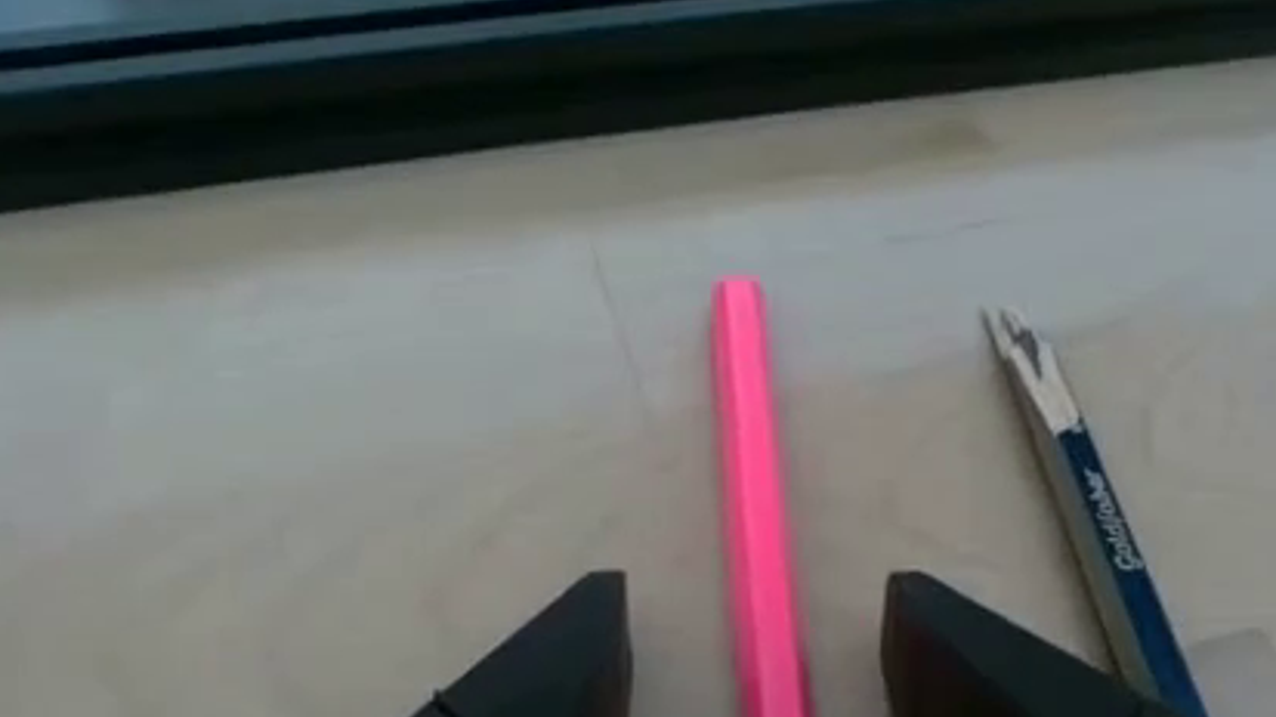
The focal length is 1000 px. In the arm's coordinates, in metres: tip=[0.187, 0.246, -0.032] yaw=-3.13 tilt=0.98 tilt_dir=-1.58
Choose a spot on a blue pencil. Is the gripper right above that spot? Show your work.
Blue pencil: at (1092, 517)
Spot straight below the gripper: (759, 632)
Gap right in the image ~ 0.041 m
Gap up in the image ~ 0.017 m
Image right, in the arm's axes = (cos(yaw), sin(yaw)) = (cos(-3.13), sin(-3.13)) = (-1.000, -0.012)
Image up, in the arm's axes = (-sin(yaw), cos(yaw)) = (0.012, -1.000)
Move = gap right * image right + gap up * image up = 0.041 * (-1.000, -0.012) + 0.017 * (0.012, -1.000) = (-0.041, -0.017) m
New position = tip + move = (0.187, 0.246) + (-0.041, -0.017) = (0.146, 0.229) m
Length of the move = sqrt((-0.041)**2 + (-0.017)**2) = 0.044 m
Lined up (within 0.02 m)? 0.044 >= 0.02, so no
